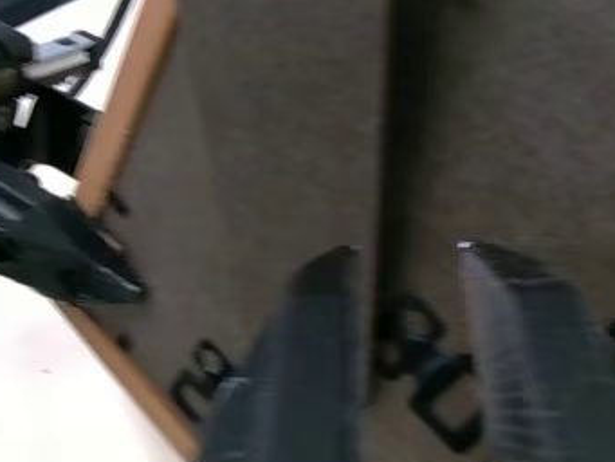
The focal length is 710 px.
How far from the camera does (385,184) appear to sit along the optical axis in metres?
0.13

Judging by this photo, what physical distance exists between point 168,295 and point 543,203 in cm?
10.4

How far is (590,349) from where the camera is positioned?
71 millimetres

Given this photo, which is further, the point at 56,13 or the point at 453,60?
the point at 56,13

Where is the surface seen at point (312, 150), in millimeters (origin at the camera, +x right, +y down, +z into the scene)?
(1, -15, 131)

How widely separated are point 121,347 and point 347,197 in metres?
0.10

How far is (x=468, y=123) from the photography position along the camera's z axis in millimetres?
118

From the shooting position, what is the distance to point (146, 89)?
164 mm

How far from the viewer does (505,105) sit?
114 millimetres

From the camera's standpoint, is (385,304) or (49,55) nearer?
(385,304)

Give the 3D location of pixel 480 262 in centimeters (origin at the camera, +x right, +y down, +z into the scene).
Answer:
(2.2, 0.4, 9.0)

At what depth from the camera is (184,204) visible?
0.559 ft

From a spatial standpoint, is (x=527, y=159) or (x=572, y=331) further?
(x=527, y=159)

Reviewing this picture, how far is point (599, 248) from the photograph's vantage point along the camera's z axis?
0.11 m

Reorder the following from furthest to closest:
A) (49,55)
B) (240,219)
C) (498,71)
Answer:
(49,55), (240,219), (498,71)

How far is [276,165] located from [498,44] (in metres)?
0.05

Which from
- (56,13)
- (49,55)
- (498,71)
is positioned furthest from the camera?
(56,13)

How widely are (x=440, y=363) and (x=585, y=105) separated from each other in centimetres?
5.7

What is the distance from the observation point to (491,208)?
0.12m

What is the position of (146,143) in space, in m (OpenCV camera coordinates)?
(-0.038, -0.021, 0.171)

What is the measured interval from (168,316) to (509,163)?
106 mm

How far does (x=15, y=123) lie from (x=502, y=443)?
7.40 inches

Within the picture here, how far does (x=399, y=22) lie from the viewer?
0.393 ft
